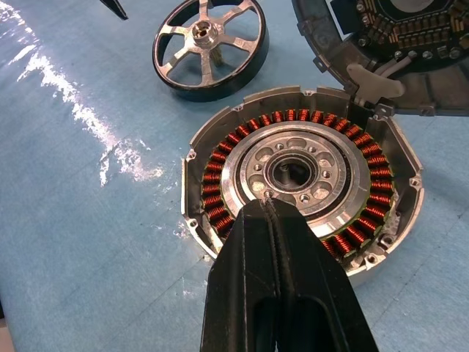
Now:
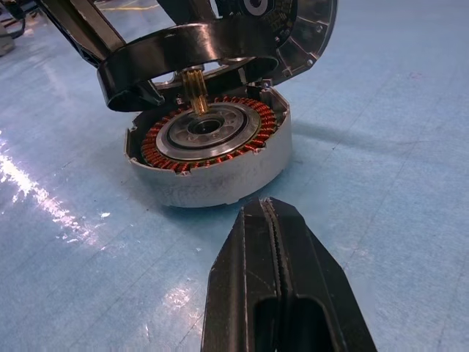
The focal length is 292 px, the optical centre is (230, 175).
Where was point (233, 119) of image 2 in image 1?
[329, 170]
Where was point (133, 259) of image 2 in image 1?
[186, 331]
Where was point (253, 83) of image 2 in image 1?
[362, 103]
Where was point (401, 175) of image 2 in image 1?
out of view
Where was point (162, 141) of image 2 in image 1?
[229, 187]
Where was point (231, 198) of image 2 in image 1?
hidden
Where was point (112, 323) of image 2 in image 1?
out of view
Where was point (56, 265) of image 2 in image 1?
[102, 313]
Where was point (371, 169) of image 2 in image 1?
out of view
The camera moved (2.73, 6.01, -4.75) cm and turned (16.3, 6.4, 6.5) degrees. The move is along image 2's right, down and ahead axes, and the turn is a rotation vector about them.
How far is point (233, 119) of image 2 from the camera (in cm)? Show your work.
In image 1: (329, 170)
Lens distortion: small
Without the rotation = (329, 170) rotated by (-16.3, -6.4, -6.5) degrees = (300, 244)
Parallax in y = 244 - 119 = 125 px
Pixels from centre = 244 - 175 = 69 px
Depth = (focal length * move down - pixels from centre * move ahead) / parallax = (292 * 6.01 - 69 * (-4.75)) / 125 = (1754.92 - (-327.75)) / 125 = 2082.67 / 125 = 16.7 cm
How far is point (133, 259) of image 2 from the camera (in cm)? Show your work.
In image 1: (186, 331)
Lens distortion: small
Without the rotation = (186, 331) rotated by (-16.3, -6.4, -6.5) degrees = (165, 475)
Parallax in y = 475 - 259 = 216 px
Pixels from centre = 475 - 175 = 300 px
Depth = (focal length * move down - pixels from centre * move ahead) / parallax = (292 * 6.01 - 300 * (-4.75)) / 216 = (1754.92 - (-1425)) / 216 = 3179.92 / 216 = 14.7 cm
